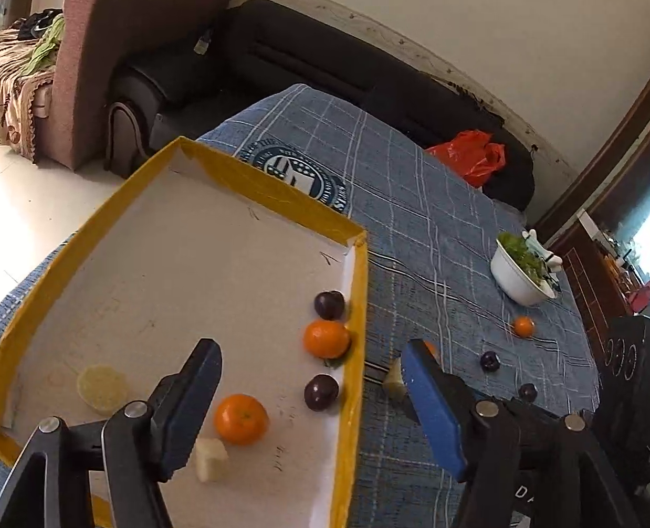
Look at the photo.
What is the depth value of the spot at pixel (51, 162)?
about 1.049 metres
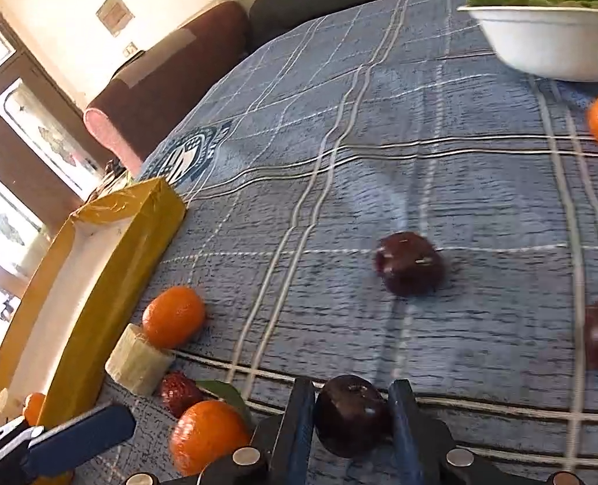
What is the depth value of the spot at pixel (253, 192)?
about 0.262 metres
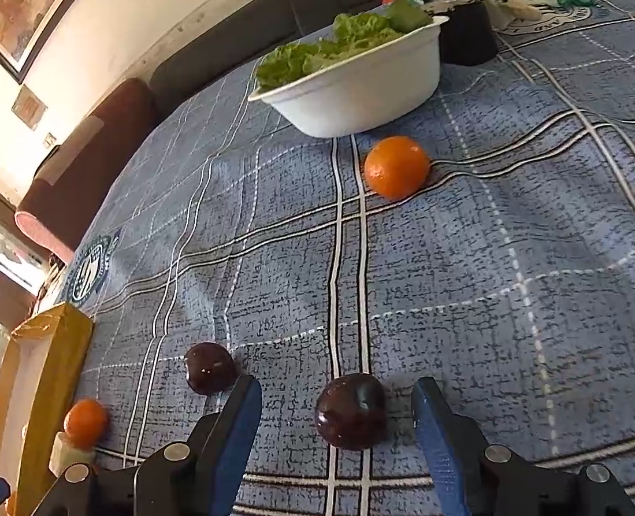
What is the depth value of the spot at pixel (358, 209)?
about 0.201 metres
